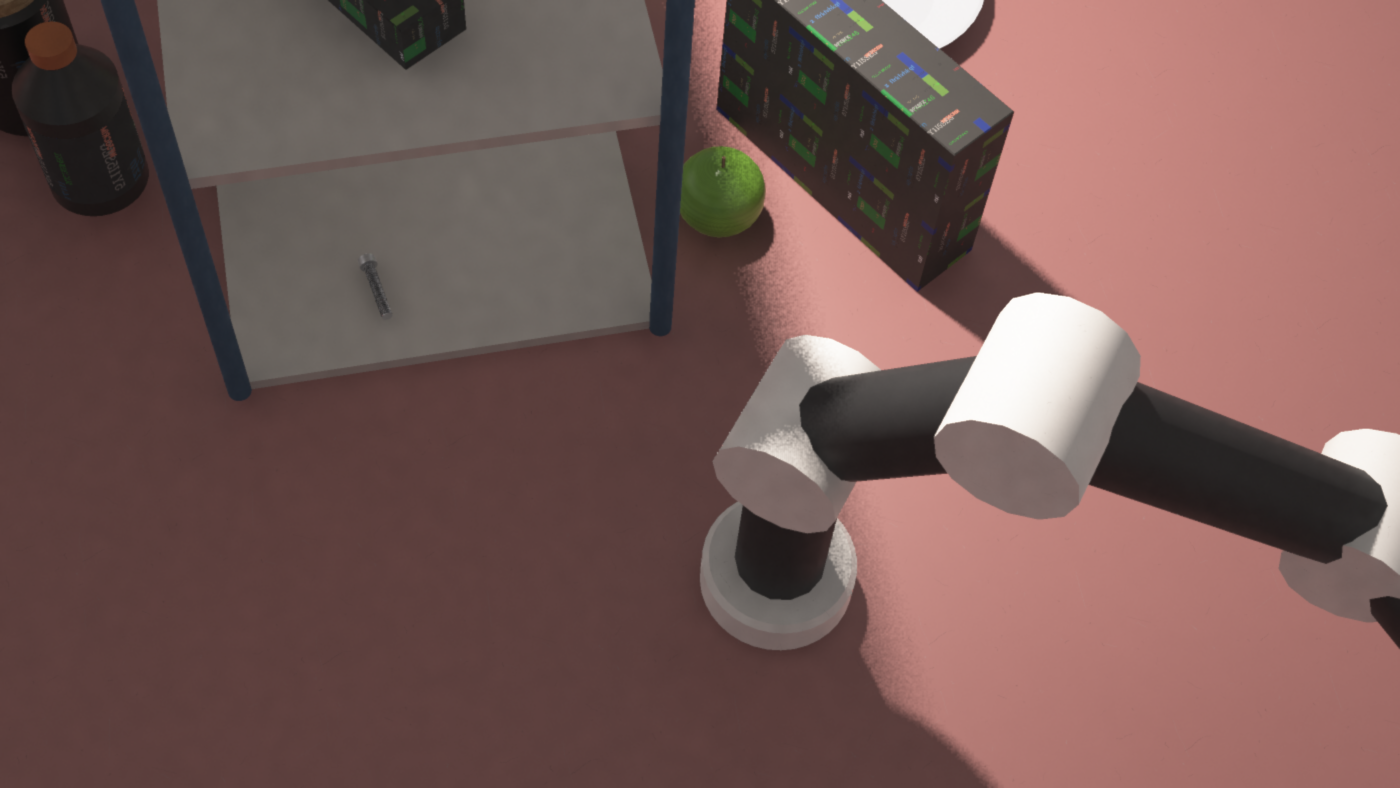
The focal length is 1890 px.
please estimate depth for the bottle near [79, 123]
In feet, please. 4.1 ft
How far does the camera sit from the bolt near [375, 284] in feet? 4.3 ft
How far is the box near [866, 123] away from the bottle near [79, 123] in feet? 1.7 ft
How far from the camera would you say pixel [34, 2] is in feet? 4.2 ft
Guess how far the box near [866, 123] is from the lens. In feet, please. 4.2 ft
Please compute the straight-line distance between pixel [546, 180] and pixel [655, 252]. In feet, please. 0.6 ft
